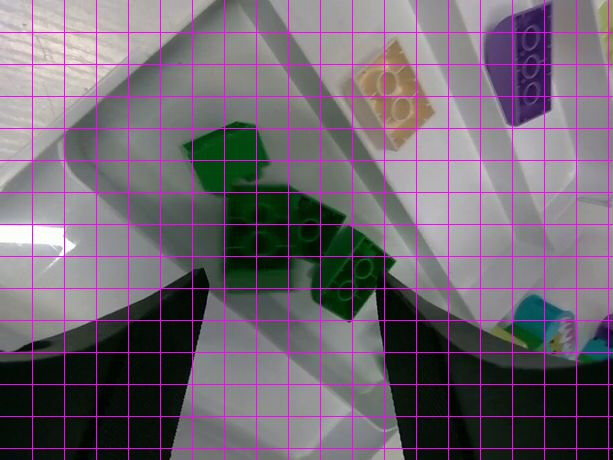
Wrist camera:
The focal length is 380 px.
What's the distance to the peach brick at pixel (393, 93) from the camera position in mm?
194
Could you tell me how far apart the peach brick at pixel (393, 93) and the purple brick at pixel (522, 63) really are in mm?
94
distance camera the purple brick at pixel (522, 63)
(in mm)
223
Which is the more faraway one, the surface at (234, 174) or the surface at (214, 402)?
surface at (214, 402)
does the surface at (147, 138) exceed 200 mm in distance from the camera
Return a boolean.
False
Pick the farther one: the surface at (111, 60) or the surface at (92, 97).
surface at (111, 60)
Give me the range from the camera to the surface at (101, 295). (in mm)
188
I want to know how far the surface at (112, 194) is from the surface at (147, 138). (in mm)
31
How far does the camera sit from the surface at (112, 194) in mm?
160
